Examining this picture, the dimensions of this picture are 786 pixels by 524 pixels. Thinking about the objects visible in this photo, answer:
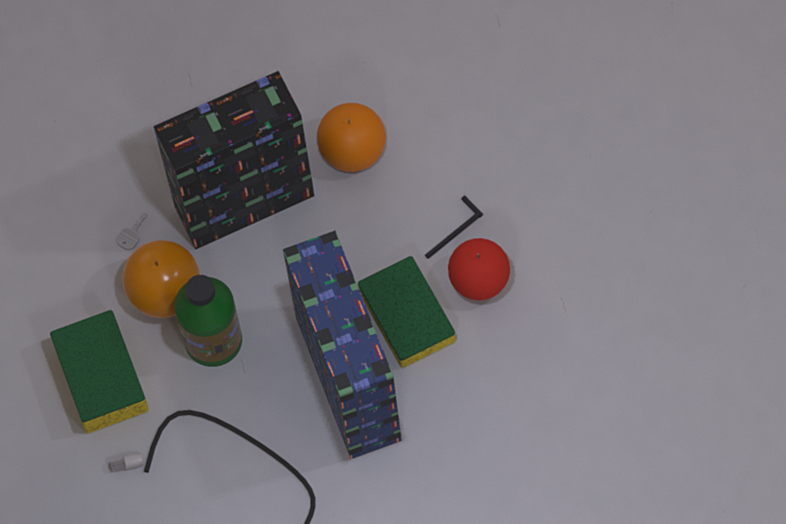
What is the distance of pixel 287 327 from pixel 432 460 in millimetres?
220

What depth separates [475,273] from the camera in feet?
11.443

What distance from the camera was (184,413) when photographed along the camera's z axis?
137.70 inches

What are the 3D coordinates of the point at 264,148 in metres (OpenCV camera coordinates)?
(-0.136, -0.119, 3.437)

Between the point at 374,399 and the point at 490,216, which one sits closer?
the point at 374,399

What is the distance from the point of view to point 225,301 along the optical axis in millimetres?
3430

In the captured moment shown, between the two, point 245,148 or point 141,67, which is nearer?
point 245,148

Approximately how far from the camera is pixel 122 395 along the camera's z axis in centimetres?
347.1

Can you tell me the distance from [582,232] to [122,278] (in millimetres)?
503

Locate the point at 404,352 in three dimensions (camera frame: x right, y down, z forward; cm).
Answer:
(1.2, 9.7, 349.0)

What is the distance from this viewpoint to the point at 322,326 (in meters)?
3.328

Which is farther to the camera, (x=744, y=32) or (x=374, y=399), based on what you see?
(x=744, y=32)

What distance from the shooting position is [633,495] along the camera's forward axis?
3.443 metres

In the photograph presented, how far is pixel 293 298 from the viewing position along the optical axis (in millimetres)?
3466

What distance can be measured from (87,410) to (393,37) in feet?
1.843

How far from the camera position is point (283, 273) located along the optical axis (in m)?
3.562

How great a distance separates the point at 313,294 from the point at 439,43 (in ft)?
1.462

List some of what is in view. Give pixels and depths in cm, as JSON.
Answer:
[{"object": "bottle", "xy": [208, 321], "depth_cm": 342.3}, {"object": "box", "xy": [343, 344], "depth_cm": 331.9}]
